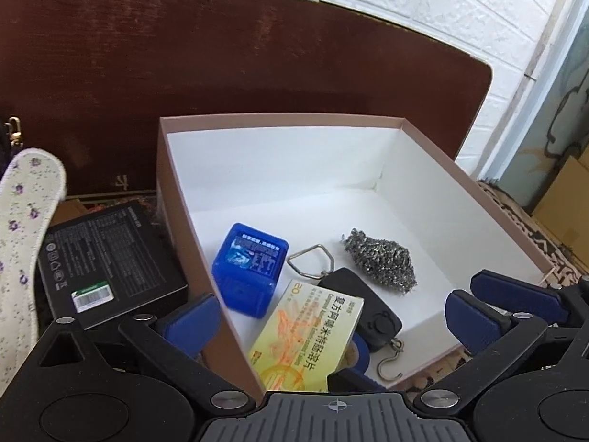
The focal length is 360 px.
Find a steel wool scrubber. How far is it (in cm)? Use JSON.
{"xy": [380, 261], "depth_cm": 36.6}
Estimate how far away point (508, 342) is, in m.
0.08
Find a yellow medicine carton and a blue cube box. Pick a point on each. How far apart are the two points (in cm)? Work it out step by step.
Yellow medicine carton: pixel (306, 340), depth ≈ 26.2 cm
Blue cube box: pixel (249, 268), depth ≈ 27.7 cm
Gap in the image plane ≈ 7.1 cm
Depth gap = 27.7 - 26.2 = 1.5 cm
Distance = √(gap in the image plane² + depth gap²) = √(7.1² + 1.5²) = 7.3 cm
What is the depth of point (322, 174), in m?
0.44
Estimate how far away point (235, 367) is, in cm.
17.1
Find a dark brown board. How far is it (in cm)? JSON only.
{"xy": [225, 52], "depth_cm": 31.1}
